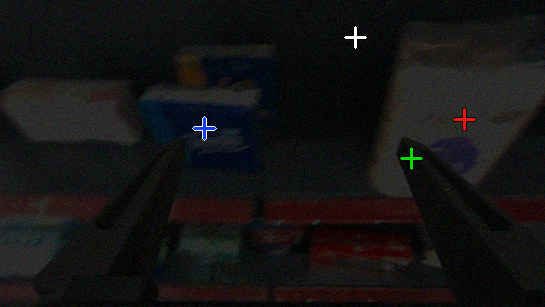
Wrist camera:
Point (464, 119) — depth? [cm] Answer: 33.4
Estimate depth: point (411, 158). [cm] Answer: 11.8
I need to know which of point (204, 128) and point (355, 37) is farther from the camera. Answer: point (355, 37)
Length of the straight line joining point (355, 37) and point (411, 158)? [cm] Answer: 50.4
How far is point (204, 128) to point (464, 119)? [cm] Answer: 33.7
